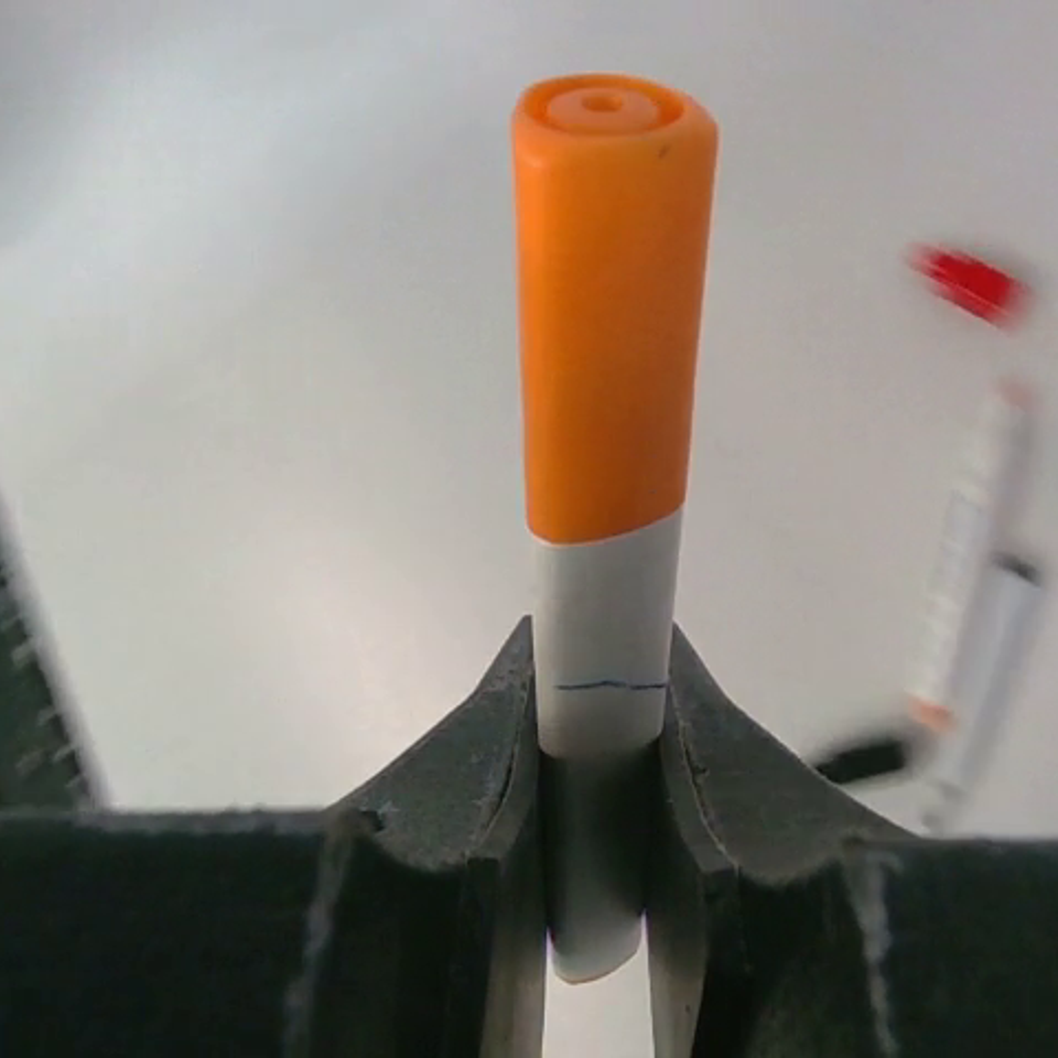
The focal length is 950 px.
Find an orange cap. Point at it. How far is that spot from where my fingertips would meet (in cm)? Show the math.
Where the fingertips would meet: at (601, 637), depth ≈ 14.9 cm
Orange cap: at (613, 137), depth ≈ 5.4 cm
Forward = object depth - fingertip depth = 5.4 - 14.9 = -9.5 cm
Right of the fingertips ≈ 0.2 cm
Down from the fingertips ≈ -3.9 cm
Total distance = √(forward² + right² + down²) = √((-9.5)² + 0.2² + (-3.9)²) = 10.3 cm
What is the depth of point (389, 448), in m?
0.37
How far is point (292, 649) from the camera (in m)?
0.36
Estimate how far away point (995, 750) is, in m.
0.29
